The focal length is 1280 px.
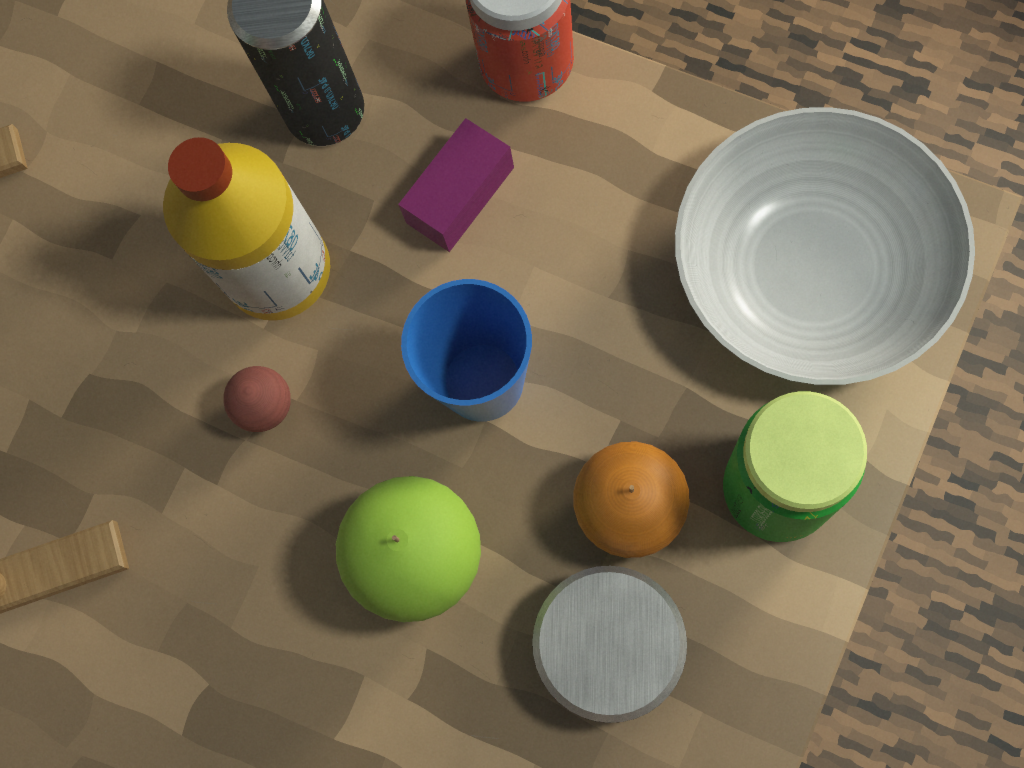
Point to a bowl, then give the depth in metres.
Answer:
(825, 246), 0.781 metres

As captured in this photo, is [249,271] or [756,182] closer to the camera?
[249,271]

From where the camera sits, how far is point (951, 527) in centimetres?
162.6

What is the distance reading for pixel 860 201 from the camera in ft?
2.568

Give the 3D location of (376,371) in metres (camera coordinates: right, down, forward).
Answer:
(-0.083, -0.008, 0.788)

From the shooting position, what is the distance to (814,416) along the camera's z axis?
0.642 metres

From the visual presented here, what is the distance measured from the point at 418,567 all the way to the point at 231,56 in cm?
38.2

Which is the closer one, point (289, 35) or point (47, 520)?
point (289, 35)

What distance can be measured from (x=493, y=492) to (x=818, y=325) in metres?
0.219

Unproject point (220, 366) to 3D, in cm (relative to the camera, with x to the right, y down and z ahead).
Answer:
(-18.1, -1.1, 79.7)

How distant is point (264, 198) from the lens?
0.688 meters

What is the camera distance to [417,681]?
2.428ft

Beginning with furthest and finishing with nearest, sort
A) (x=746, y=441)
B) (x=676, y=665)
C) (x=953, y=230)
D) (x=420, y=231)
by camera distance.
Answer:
(x=420, y=231) > (x=953, y=230) > (x=676, y=665) > (x=746, y=441)

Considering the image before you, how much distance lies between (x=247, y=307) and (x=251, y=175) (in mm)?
119

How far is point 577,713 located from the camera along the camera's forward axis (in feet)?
2.290

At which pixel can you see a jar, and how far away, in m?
(794,466), 0.637 m

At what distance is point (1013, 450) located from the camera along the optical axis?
5.394 ft

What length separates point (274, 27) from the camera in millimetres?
701

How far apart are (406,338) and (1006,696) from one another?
3.836 feet
